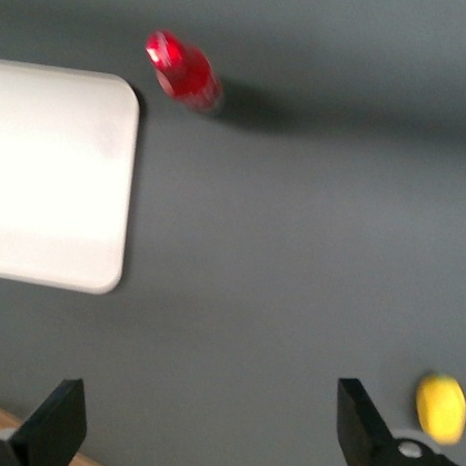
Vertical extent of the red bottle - 187 mm.
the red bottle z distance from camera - 357 mm.
